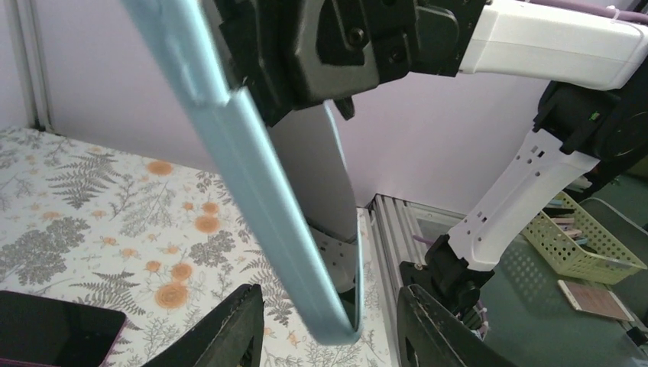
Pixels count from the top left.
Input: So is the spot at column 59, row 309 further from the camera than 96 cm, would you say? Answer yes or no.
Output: No
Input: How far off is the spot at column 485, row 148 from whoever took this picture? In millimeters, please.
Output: About 754 mm from the camera.
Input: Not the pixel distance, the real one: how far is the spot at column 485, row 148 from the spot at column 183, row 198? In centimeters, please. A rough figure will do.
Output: Estimated: 65 cm.
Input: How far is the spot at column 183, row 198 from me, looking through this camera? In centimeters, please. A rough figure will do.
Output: It's 60 cm away.
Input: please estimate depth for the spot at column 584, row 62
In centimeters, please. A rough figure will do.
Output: Somewhere near 28 cm.
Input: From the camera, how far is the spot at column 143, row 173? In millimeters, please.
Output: 615 mm.
